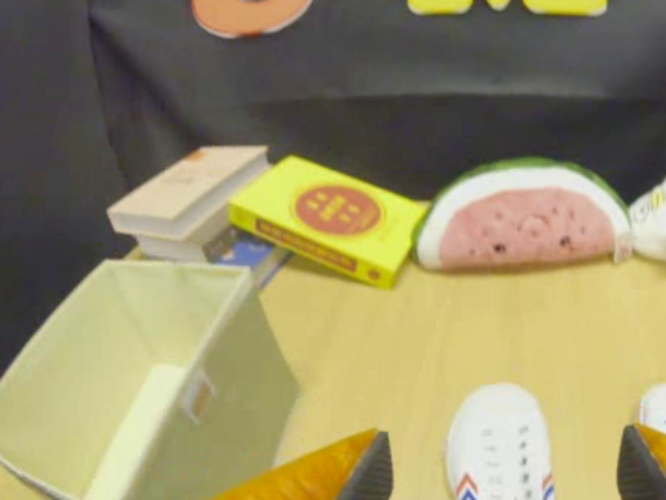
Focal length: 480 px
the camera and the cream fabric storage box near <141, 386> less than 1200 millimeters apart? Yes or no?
yes
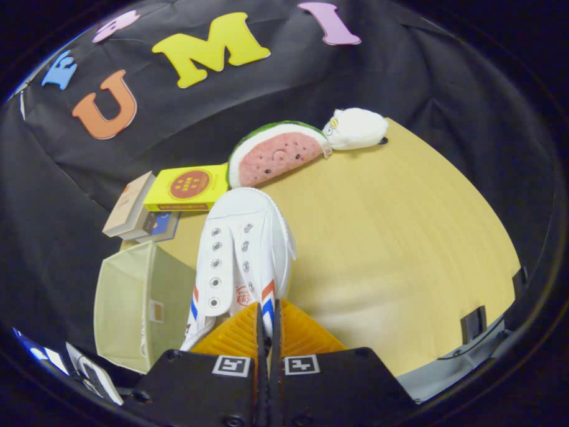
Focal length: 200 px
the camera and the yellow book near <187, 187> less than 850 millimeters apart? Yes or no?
yes
